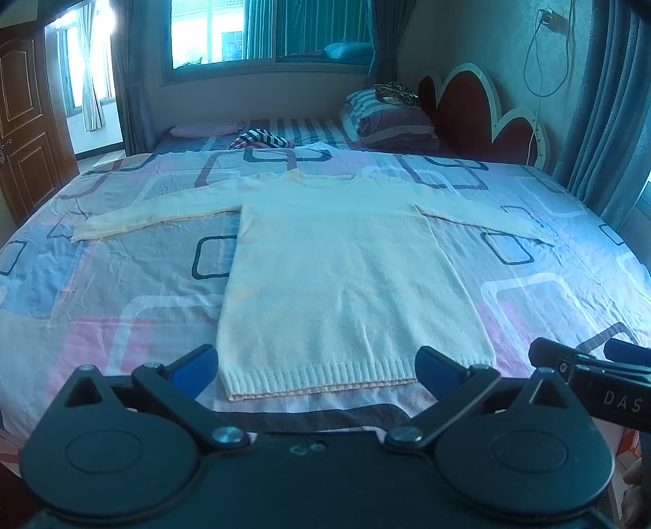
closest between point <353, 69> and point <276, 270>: point <276, 270>
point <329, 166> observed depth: 77 centimeters
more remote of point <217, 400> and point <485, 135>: point <485, 135>
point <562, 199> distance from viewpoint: 77 centimeters
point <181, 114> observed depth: 192 centimeters
